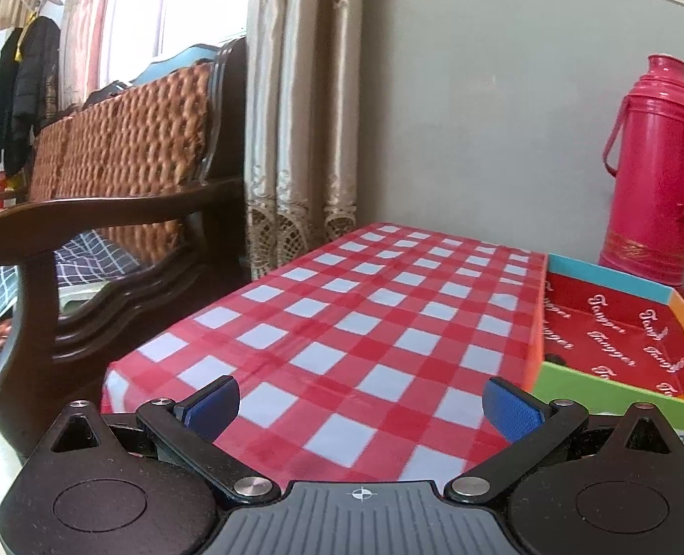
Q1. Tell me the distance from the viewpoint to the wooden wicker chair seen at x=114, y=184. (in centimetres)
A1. About 84.5 cm

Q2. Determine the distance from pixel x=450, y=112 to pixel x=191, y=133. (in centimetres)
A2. About 51.4 cm

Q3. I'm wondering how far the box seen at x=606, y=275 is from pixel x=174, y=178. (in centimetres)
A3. About 76.7 cm

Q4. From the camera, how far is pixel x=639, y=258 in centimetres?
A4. About 37.7 cm

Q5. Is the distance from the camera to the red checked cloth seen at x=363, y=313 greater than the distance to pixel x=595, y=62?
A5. No

